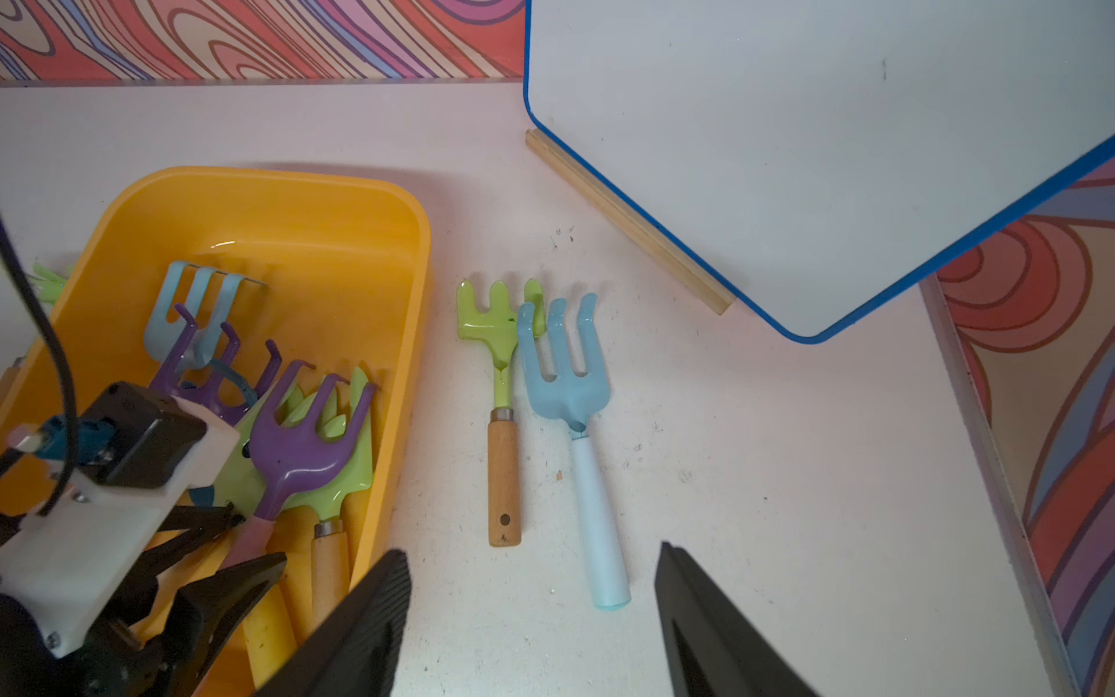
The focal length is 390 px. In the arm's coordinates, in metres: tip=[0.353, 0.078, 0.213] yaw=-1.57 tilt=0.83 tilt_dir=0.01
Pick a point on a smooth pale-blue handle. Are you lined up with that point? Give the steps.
Smooth pale-blue handle: pixel (610, 586)
Where the gripper would land if lowered vertically: (541, 530)
Error right in the image: about 0.045 m
Error up in the image: about -0.029 m
Image right, in the arm's axes = (cos(yaw), sin(yaw)) = (cos(-1.57), sin(-1.57)) = (0.001, -1.000)
Image up, in the arm's axes = (-sin(yaw), cos(yaw)) = (1.000, 0.001)
Move = error right * image right + error up * image up = 0.045 * (0.001, -1.000) + (-0.029) * (1.000, 0.001) = (-0.029, -0.045) m
Goal = tip + move = (0.353, 0.078) + (-0.029, -0.045) = (0.324, 0.033) m
Distance to move = sqrt((-0.029)^2 + (-0.045)^2) = 0.054 m
Lined up (within 0.02 m)? 0.054 >= 0.02, so no
